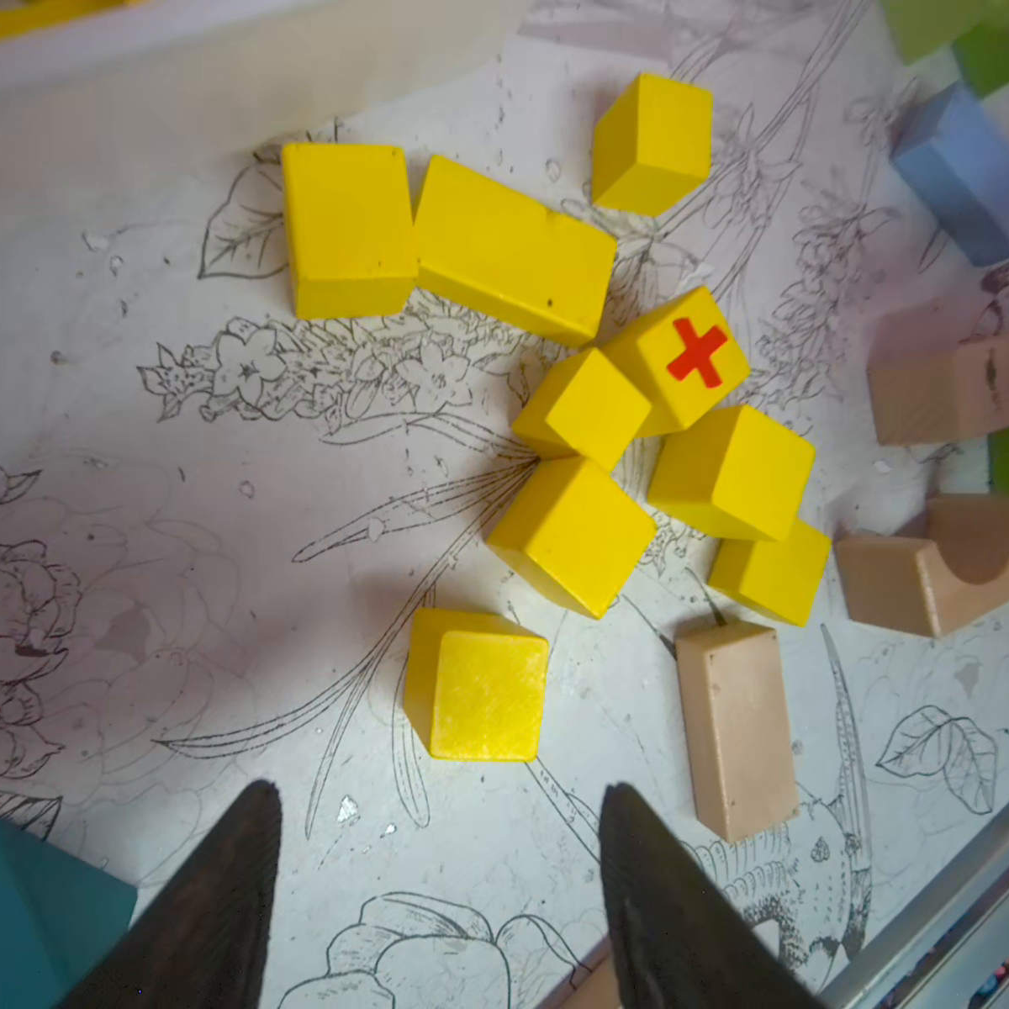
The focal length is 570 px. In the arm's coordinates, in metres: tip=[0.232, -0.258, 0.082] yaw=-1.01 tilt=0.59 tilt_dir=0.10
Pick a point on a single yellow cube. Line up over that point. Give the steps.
Single yellow cube: at (481, 690)
Where the gripper would land: (374, 695)
Gap right in the image ≈ 0.022 m
Gap up in the image ≈ 0.007 m
Image right, in the arm's axes = (cos(yaw), sin(yaw)) = (cos(-1.01), sin(-1.01)) = (0.532, -0.847)
Image up, in the arm's axes = (-sin(yaw), cos(yaw)) = (0.847, 0.532)
Move = gap right * image right + gap up * image up = 0.022 * (0.532, -0.847) + 0.007 * (0.847, 0.532) = (0.018, -0.015) m
New position = tip + move = (0.232, -0.258) + (0.018, -0.015) = (0.250, -0.273) m
Distance to move = sqrt(0.018^2 + (-0.015)^2) = 0.023 m
Lined up before moving (within 0.02 m)? 0.023 >= 0.02, so no
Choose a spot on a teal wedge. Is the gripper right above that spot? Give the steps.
Teal wedge: at (13, 918)
Where the gripper would land: (374, 695)
Gap right in the image ≈ -0.081 m
Gap up in the image ≈ -0.034 m
Image right, in the arm's axes = (cos(yaw), sin(yaw)) = (cos(-1.01), sin(-1.01)) = (0.532, -0.847)
Image up, in the arm's axes = (-sin(yaw), cos(yaw)) = (0.847, 0.532)
Move = gap right * image right + gap up * image up = -0.081 * (0.532, -0.847) + (-0.034) * (0.847, 0.532) = (-0.072, 0.051) m
New position = tip + move = (0.232, -0.258) + (-0.072, 0.051) = (0.160, -0.207) m
Distance to move = sqrt((-0.072)^2 + 0.051^2) = 0.088 m
Lined up (within 0.02 m)? 0.088 >= 0.02, so no
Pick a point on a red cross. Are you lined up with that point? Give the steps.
Red cross: at (695, 353)
Where the gripper would land: (374, 695)
Gap right in the image ≈ 0.086 m
Gap up in the image ≈ 0.092 m
Image right, in the arm's axes = (cos(yaw), sin(yaw)) = (cos(-1.01), sin(-1.01)) = (0.532, -0.847)
Image up, in the arm's axes = (-sin(yaw), cos(yaw)) = (0.847, 0.532)
Move = gap right * image right + gap up * image up = 0.086 * (0.532, -0.847) + 0.092 * (0.847, 0.532) = (0.124, -0.024) m
New position = tip + move = (0.232, -0.258) + (0.124, -0.024) = (0.356, -0.282) m
Distance to move = sqrt(0.124^2 + (-0.024)^2) = 0.126 m
Lined up (within 0.02 m)? 0.126 >= 0.02, so no
